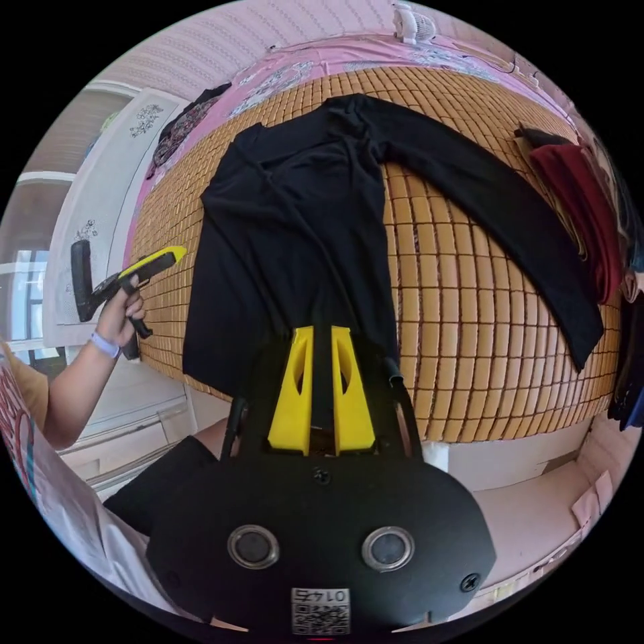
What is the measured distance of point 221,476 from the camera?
41mm

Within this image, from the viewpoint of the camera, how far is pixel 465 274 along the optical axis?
7.44 inches

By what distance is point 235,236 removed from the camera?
30.1 cm

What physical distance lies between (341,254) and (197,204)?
0.458m

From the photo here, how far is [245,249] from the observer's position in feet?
0.964

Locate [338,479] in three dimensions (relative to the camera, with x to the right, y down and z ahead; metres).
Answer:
(0.004, 0.043, 0.043)

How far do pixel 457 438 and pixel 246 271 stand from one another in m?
0.425

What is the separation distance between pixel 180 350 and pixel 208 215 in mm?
337

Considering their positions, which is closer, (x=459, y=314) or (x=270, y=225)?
(x=459, y=314)

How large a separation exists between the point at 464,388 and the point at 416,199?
10.26 inches

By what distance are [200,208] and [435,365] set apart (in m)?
0.610

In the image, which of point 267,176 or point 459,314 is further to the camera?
point 267,176

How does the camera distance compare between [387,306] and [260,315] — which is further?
[260,315]

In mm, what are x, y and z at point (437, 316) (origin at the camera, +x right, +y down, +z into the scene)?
(142, -13, 206)

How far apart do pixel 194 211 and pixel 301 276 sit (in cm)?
41.7

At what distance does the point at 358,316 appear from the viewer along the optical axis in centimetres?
23.3

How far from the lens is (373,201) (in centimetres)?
21.4

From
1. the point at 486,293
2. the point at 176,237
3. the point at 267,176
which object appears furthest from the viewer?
the point at 176,237

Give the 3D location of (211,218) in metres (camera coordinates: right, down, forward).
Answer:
(-0.238, -0.233, 0.318)

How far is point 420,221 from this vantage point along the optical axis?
0.203 metres

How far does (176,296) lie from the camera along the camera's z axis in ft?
1.323

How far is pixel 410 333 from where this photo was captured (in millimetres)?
220

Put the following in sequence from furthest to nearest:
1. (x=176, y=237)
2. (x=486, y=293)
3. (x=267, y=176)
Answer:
1. (x=176, y=237)
2. (x=267, y=176)
3. (x=486, y=293)
